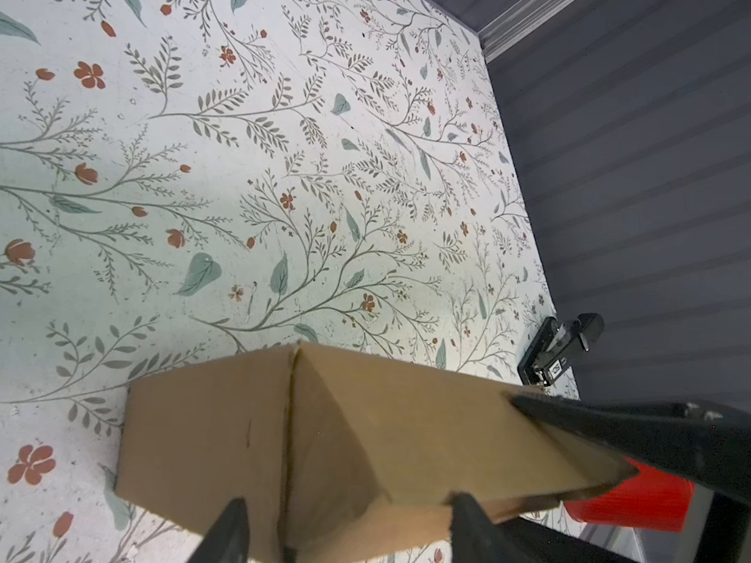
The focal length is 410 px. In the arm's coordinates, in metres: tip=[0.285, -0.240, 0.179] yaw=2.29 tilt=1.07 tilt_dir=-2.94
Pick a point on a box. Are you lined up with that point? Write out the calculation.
Box: pixel (363, 427)
Where the gripper would land if lowered vertically: (347, 517)
Error right in the image: about -0.003 m
Error up in the image: about 0.017 m
Image right, in the arm's axes = (cos(yaw), sin(yaw)) = (cos(2.29), sin(2.29)) = (-0.659, 0.752)
Image up, in the arm's axes = (-sin(yaw), cos(yaw)) = (-0.752, -0.659)
Move = error right * image right + error up * image up = -0.003 * (-0.659, 0.752) + 0.017 * (-0.752, -0.659) = (-0.011, -0.013) m
Target = tip + move = (0.285, -0.240) + (-0.011, -0.013) = (0.274, -0.253) m
Distance to move = sqrt((-0.011)^2 + (-0.013)^2) = 0.017 m
Lined up (within 0.02 m)? 0.017 < 0.02, so yes
